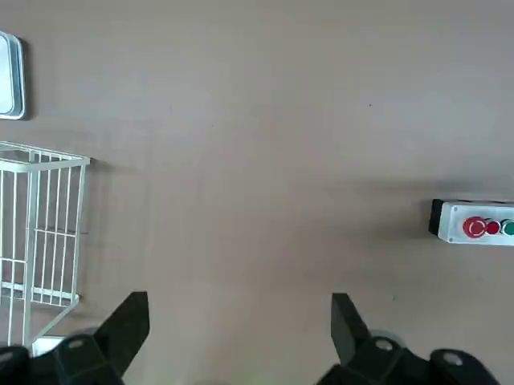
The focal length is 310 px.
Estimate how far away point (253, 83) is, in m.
0.58
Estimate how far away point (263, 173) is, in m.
0.61
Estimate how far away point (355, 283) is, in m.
0.65
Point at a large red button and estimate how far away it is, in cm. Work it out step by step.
Location: (475, 226)
Endpoints: (474, 216), (474, 237)
Apparent span = 237 - 216 = 21 px
Real span ≈ 3.6 cm
Depth = focal length × real span / apparent span = 310 × 3.6 / 21 = 53.1 cm
